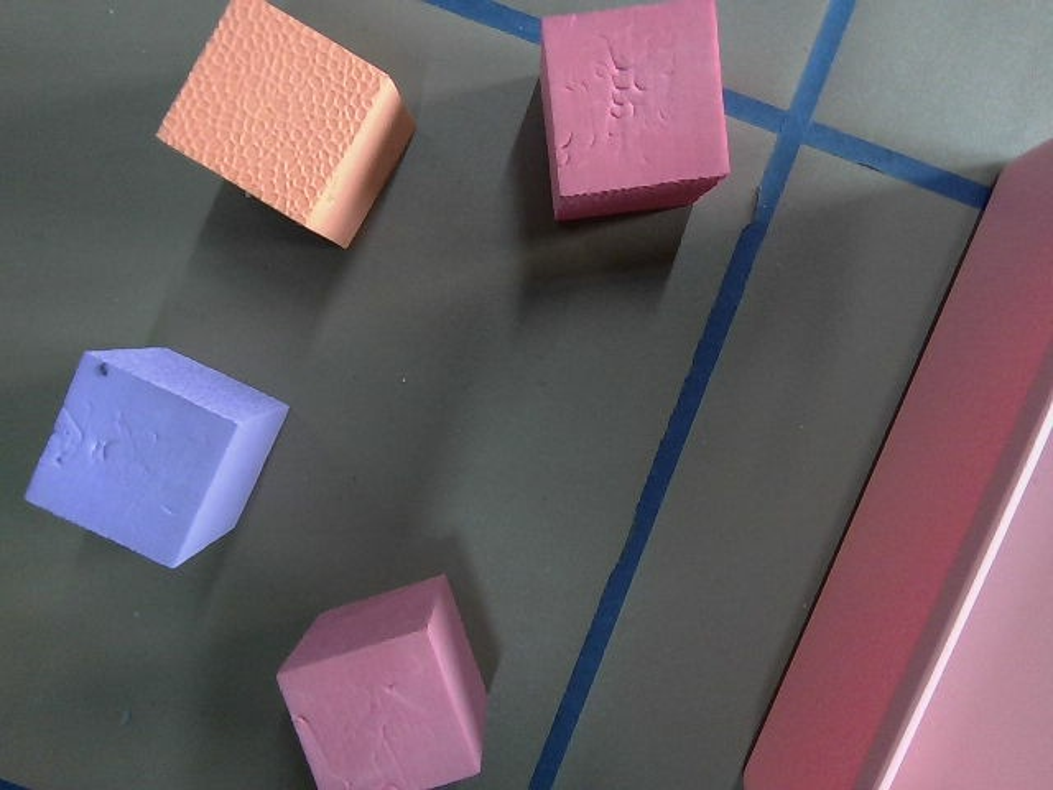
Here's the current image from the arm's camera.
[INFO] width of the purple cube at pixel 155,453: 0.08 m
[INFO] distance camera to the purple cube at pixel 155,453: 0.27 m
